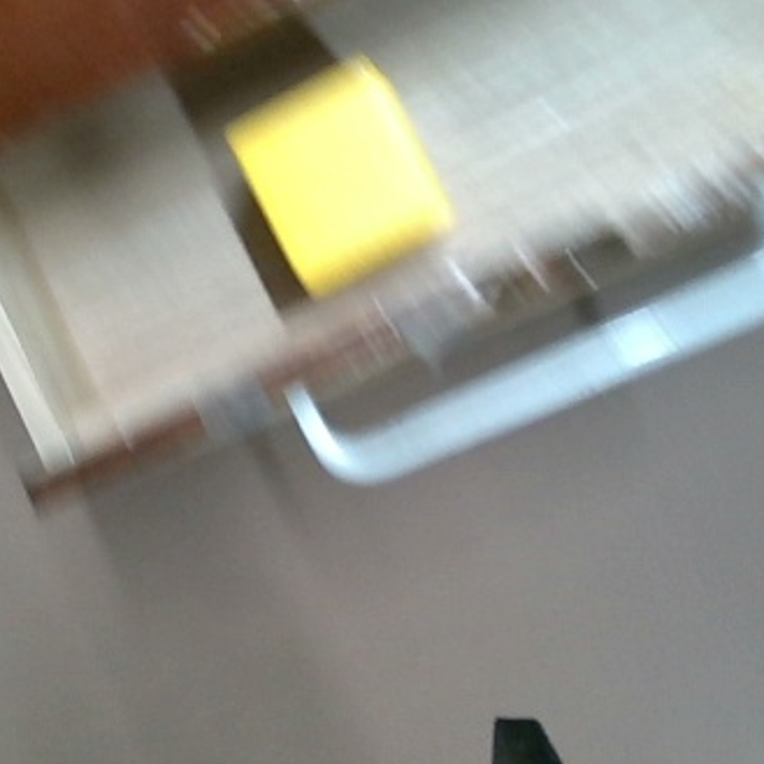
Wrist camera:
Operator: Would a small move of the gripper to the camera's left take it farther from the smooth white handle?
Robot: Yes
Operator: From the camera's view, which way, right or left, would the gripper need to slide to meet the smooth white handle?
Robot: Right
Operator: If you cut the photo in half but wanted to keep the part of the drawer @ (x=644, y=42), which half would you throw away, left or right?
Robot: Left
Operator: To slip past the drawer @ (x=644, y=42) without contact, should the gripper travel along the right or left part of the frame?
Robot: Left
